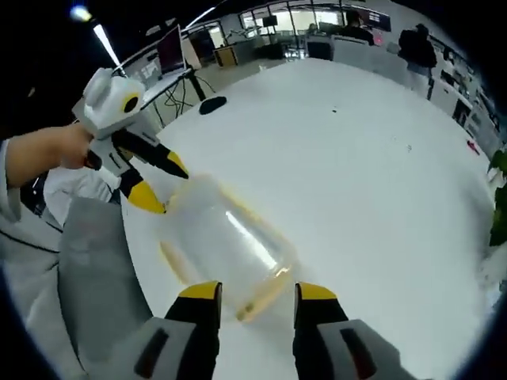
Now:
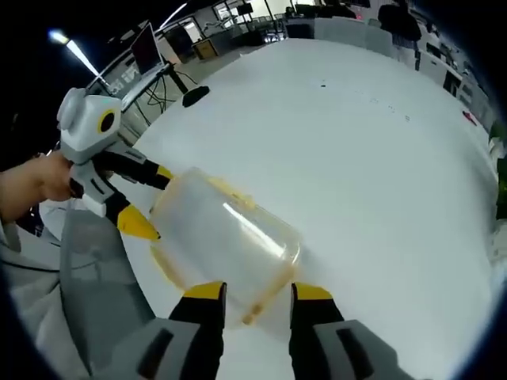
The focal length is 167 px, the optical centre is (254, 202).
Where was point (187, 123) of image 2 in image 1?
[202, 131]
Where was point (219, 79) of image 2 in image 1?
[236, 91]
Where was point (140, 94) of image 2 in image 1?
[159, 94]
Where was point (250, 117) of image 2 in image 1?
[262, 133]
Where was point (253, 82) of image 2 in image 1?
[269, 99]
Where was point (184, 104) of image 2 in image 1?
[201, 112]
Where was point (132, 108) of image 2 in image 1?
[150, 107]
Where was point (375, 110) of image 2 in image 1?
[380, 137]
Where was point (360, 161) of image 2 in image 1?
[359, 186]
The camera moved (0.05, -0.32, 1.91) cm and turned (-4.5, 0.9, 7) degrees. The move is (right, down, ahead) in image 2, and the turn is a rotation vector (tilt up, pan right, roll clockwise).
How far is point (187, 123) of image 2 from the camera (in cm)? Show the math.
Match in image 1: (202, 131)
Lens distortion: too large to triangulate
Depth by eye ≈ 39.7 cm
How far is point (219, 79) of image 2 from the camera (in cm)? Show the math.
Match in image 1: (236, 91)
Lens distortion: too large to triangulate
Depth by eye ≈ 48.9 cm
